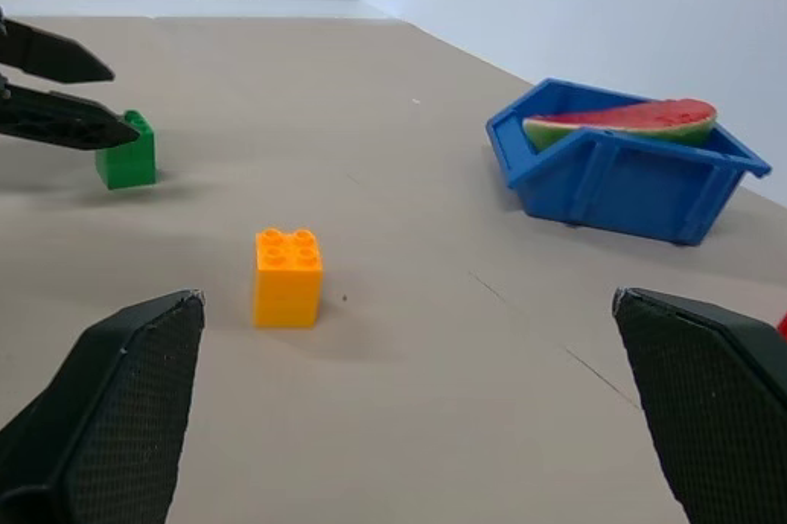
Let me know whether the orange-yellow cube exceeds 0.05 m in width. nope
how long the orange-yellow cube is, in metres? Just the number. 0.047
I'd like the distance from the camera to the orange-yellow cube. Measure in metres. Just the number. 0.284
